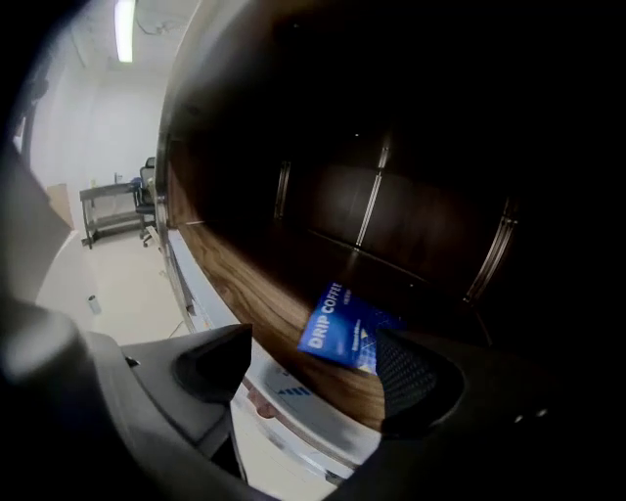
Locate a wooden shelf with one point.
(x=249, y=285)
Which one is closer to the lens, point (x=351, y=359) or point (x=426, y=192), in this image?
Point (x=351, y=359)
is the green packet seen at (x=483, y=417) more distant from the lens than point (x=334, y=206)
No green packet in view, so I can't say.
